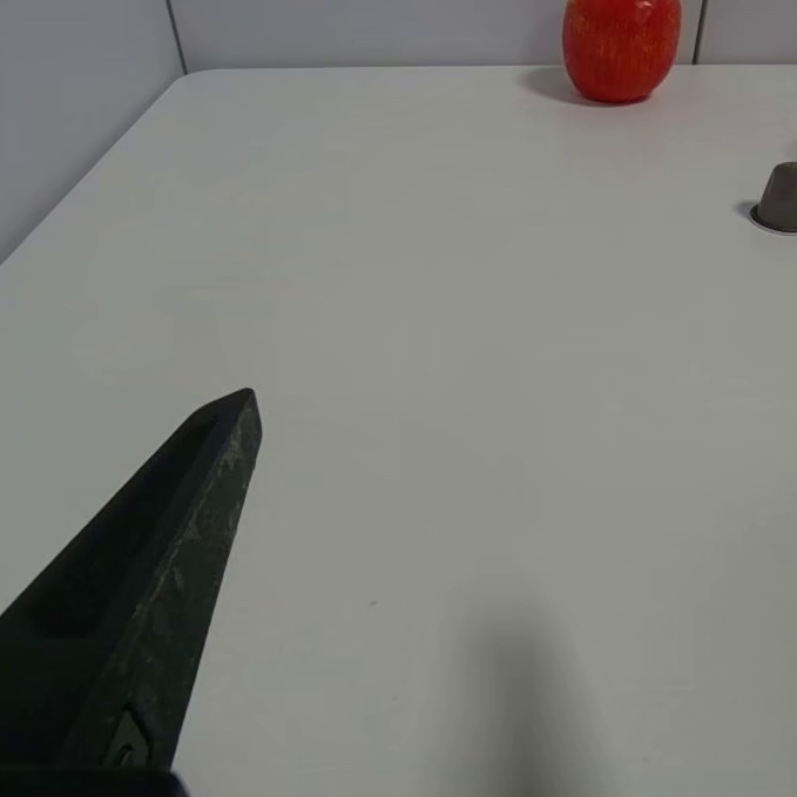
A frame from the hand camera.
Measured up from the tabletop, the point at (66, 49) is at 58mm.
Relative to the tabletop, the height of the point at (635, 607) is 0mm.
